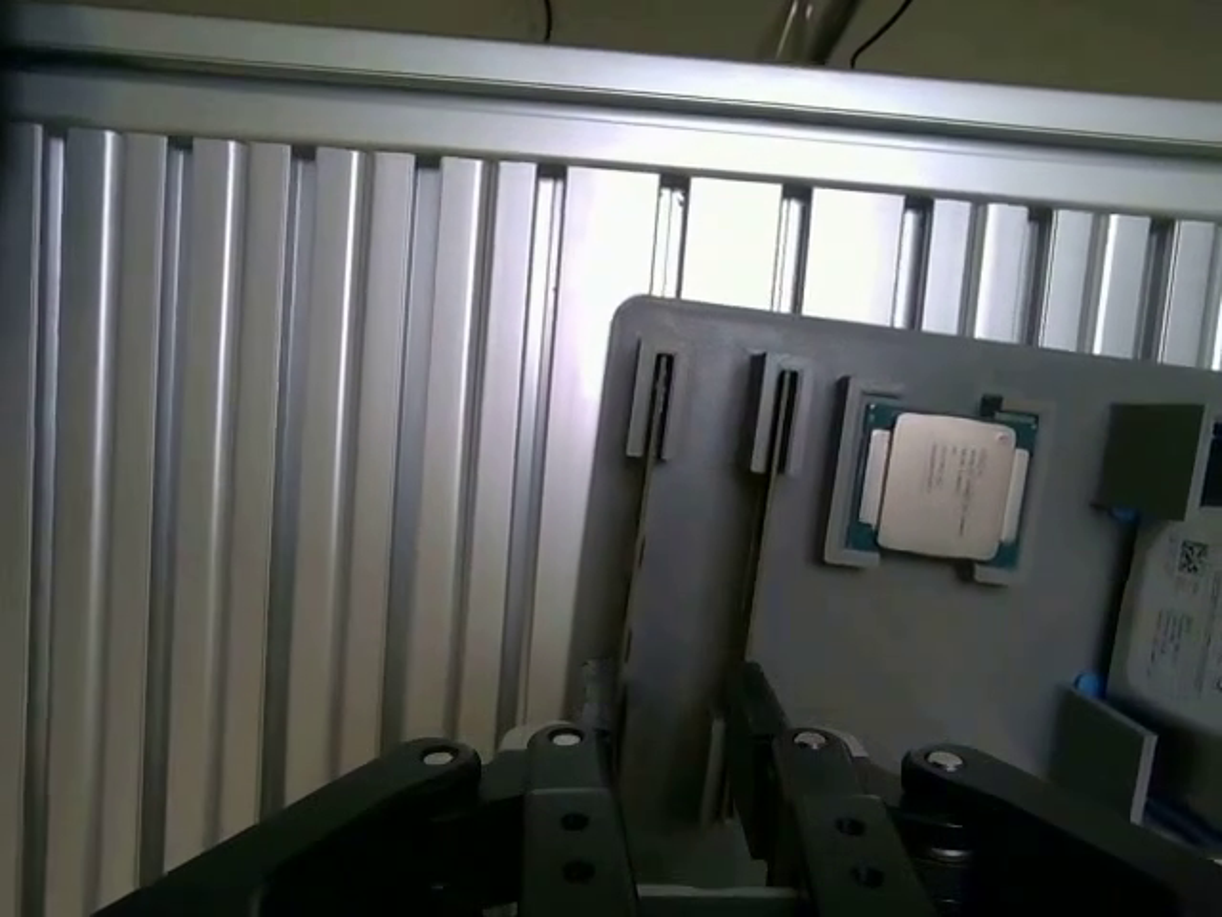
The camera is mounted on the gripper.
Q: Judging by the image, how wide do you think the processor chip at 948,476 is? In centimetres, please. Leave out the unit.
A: 4.0
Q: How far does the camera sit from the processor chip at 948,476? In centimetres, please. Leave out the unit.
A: 22.6
